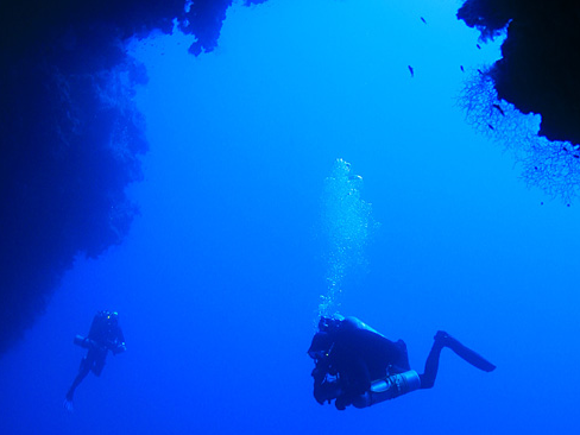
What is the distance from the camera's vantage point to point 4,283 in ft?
55.0

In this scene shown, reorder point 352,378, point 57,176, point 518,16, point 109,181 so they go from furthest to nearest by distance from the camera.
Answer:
point 109,181 > point 57,176 > point 352,378 > point 518,16

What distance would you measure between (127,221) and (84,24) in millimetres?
9961

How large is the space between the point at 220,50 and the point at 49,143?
3697cm

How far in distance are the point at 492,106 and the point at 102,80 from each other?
12223mm

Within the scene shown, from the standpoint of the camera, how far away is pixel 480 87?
18.9ft

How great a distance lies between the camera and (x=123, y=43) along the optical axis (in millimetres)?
12099

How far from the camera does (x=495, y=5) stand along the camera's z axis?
396cm

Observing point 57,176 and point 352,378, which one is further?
point 57,176

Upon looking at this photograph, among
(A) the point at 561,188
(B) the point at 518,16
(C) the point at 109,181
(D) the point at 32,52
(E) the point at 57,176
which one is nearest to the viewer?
(B) the point at 518,16

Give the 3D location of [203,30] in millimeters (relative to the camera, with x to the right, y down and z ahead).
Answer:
(-1897, -4387, 11217)

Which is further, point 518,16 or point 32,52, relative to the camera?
point 32,52

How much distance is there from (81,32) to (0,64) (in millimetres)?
1713

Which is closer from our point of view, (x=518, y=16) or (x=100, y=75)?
(x=518, y=16)

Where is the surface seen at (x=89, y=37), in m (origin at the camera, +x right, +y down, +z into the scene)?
(-4.24, -4.00, 11.11)

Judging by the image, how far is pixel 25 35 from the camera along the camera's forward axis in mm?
10640

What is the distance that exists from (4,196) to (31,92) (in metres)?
3.24

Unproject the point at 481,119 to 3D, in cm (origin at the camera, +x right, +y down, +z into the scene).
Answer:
(262, -133, 591)

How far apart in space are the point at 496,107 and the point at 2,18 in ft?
31.6

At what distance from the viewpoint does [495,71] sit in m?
4.32

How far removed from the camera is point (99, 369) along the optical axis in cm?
2131

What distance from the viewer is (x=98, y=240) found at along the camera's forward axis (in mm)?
17992

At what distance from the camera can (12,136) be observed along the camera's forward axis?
12.4 m
